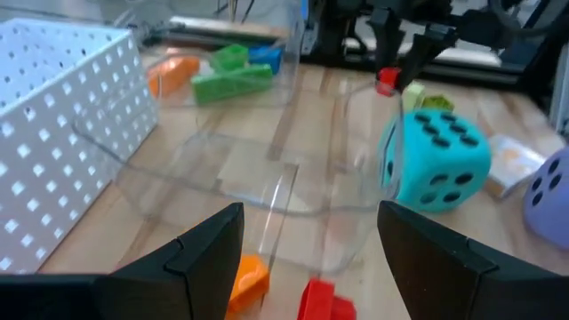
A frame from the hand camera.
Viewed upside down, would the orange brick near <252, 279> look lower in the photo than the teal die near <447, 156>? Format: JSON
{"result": "no"}
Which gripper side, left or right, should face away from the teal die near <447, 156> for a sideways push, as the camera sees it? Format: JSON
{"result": "left"}
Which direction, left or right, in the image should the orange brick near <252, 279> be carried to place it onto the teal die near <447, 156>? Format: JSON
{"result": "right"}
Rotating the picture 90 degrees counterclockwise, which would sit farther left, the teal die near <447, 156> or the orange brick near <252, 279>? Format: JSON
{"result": "the teal die"}
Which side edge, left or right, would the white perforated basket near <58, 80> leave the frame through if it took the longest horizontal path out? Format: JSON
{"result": "right"}
